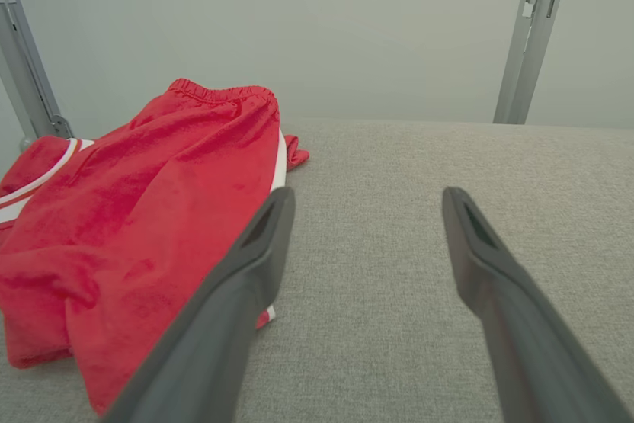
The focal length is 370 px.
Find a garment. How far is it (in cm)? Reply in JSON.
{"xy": [119, 212], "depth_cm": 25.9}
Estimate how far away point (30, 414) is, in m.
0.182
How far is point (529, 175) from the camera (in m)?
0.365
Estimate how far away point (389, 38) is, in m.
0.726
